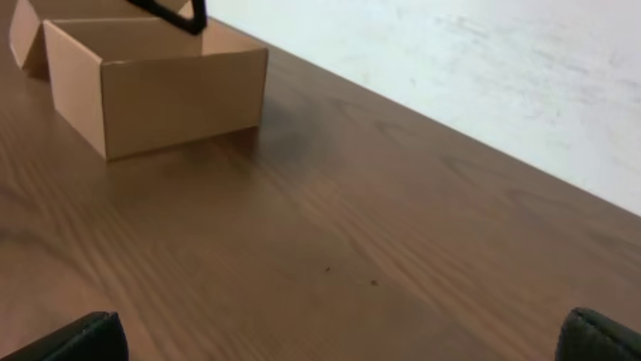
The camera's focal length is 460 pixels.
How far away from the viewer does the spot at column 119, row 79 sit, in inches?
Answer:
16 in
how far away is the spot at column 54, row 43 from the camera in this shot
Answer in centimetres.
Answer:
47 cm
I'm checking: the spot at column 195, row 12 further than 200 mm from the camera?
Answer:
Yes
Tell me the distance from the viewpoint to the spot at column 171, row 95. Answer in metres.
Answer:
0.47 m
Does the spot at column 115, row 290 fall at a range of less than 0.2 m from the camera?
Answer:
No
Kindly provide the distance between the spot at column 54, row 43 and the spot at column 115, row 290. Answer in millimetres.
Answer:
296 mm
